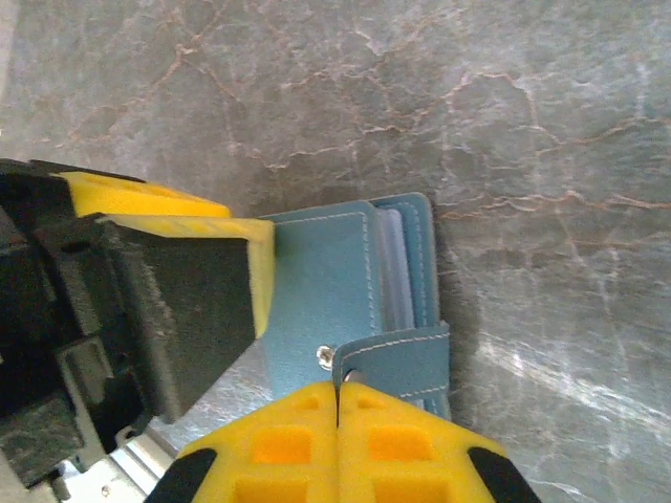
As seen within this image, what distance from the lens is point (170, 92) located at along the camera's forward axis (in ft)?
0.65

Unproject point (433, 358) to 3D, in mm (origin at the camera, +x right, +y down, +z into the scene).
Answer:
(29, 35, 128)

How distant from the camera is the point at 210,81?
0.18 meters

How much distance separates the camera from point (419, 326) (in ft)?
0.43

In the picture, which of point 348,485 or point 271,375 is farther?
point 271,375

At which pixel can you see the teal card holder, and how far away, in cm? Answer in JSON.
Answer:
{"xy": [315, 272], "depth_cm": 14.2}

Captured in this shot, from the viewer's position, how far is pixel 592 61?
10.1cm

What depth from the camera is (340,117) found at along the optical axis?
0.479ft

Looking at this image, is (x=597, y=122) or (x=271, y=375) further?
(x=271, y=375)

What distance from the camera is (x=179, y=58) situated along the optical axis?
0.617ft

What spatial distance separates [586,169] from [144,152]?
20.7 cm

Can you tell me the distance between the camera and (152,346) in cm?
10.4

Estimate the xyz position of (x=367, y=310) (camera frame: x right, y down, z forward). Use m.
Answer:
(0.009, 0.020, 0.131)

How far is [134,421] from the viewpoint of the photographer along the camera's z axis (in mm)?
114

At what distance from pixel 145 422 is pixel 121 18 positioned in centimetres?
19.9

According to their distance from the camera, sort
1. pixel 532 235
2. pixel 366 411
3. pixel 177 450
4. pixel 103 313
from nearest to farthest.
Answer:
pixel 366 411, pixel 103 313, pixel 532 235, pixel 177 450

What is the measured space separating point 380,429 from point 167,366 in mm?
65

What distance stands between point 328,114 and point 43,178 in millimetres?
94
